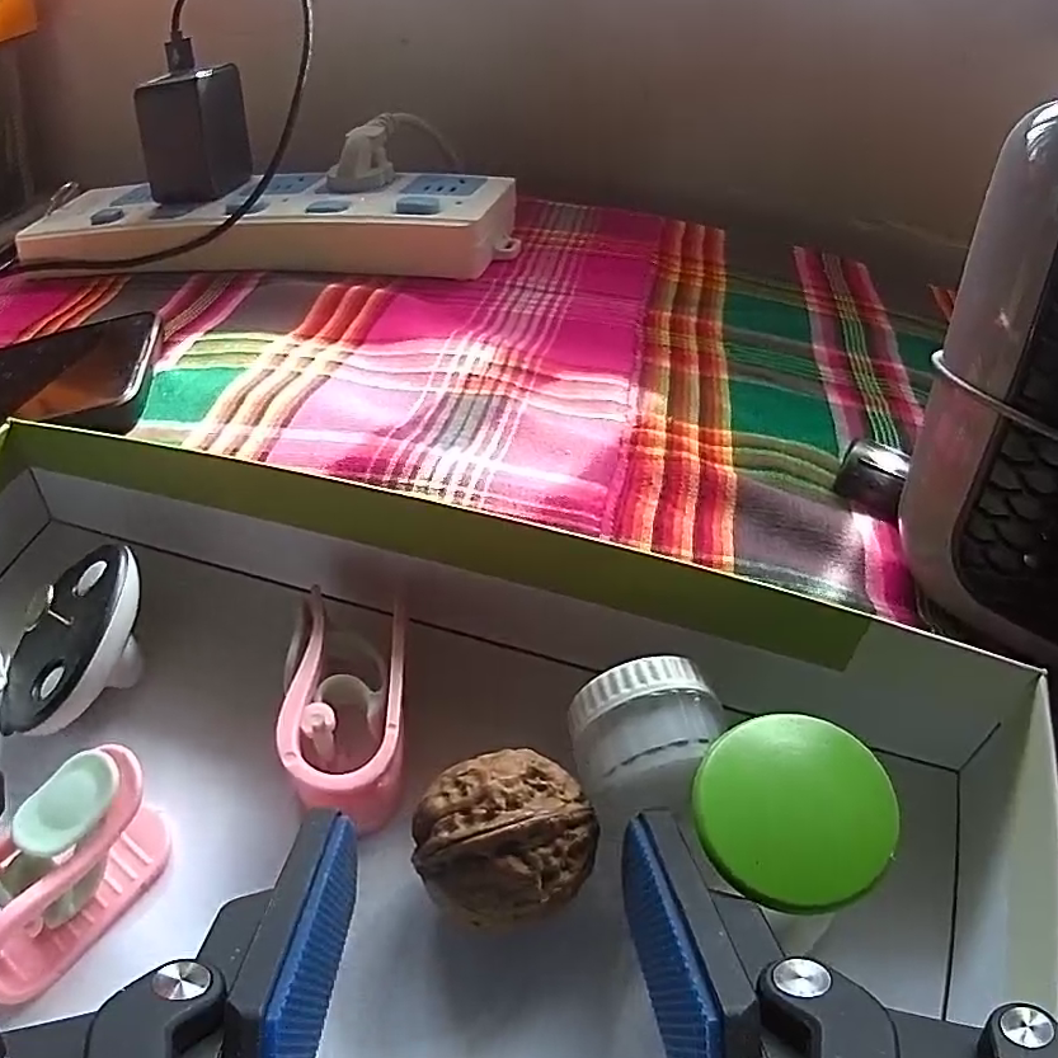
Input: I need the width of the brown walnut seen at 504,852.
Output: 0.029 m.
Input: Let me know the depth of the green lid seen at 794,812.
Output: 0.106 m.
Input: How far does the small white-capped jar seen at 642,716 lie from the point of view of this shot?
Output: 0.123 m.
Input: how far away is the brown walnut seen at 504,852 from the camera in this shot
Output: 0.113 m.
